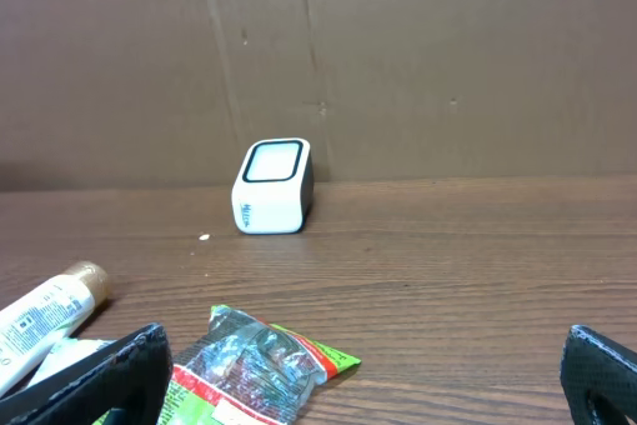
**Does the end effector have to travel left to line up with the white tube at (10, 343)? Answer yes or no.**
Yes

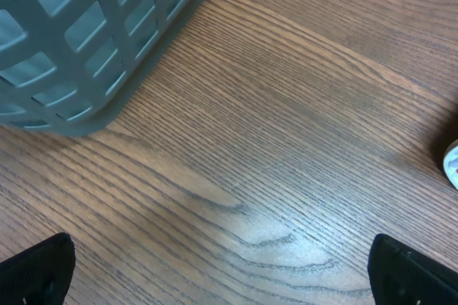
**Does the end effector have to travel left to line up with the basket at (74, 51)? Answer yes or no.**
Yes

